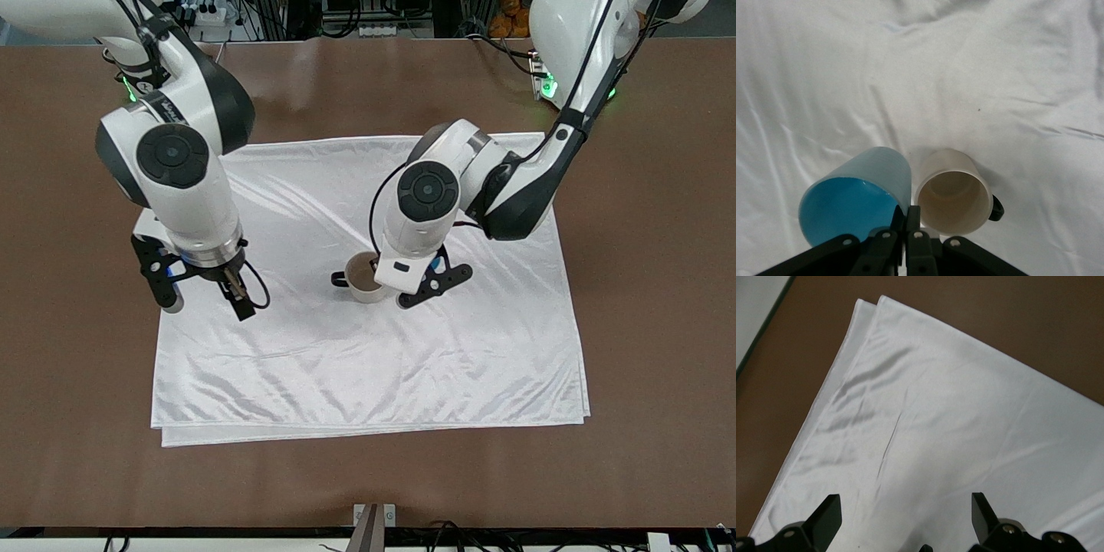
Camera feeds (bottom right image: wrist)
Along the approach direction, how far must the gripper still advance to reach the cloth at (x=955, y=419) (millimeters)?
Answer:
approx. 270 mm
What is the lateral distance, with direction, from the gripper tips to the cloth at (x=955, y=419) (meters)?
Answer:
right 0.079 m
